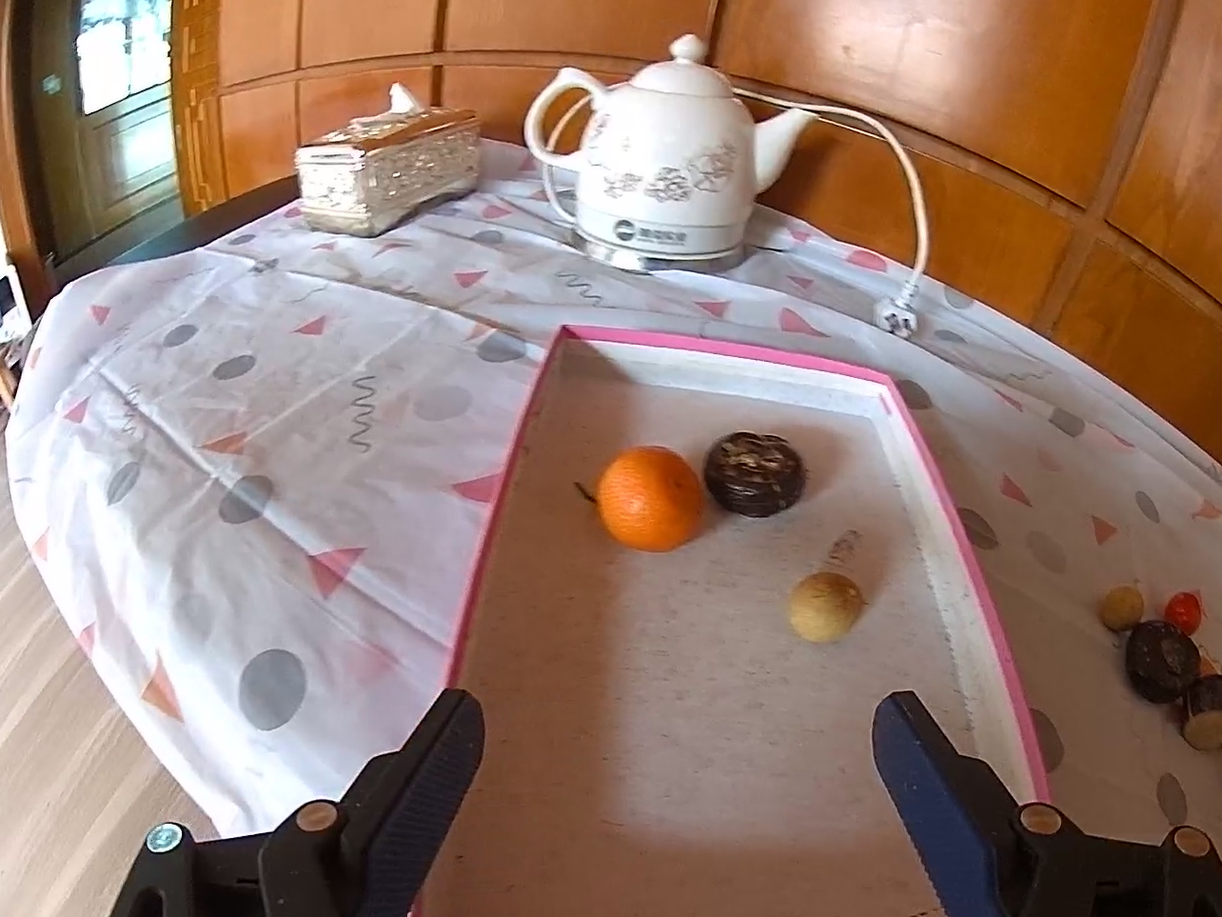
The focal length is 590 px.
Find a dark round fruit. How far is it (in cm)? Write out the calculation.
Location: (756, 471)
Edges: (754, 432), (754, 518)
Apparent span = 518 - 432 = 86 px
True span ≈ 3.8 cm
Depth = focal length * true span / apparent span = 590 * 3.8 / 86 = 26.1 cm
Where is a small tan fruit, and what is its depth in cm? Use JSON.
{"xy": [825, 606], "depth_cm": 20.1}
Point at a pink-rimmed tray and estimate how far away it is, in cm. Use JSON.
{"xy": [511, 521], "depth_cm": 21.8}
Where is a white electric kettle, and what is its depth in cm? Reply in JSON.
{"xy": [671, 157], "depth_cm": 36.2}
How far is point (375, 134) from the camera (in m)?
0.388
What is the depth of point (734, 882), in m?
0.151
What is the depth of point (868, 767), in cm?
18.3
